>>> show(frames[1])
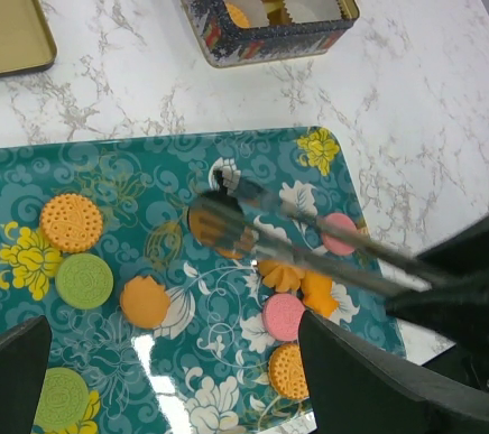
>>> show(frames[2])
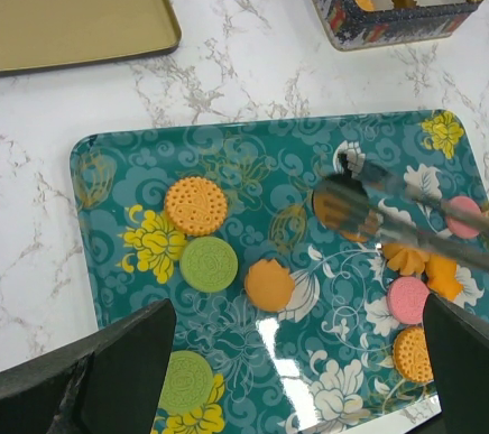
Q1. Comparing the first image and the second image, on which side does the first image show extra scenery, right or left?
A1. Right

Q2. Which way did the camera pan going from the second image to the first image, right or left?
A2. Right

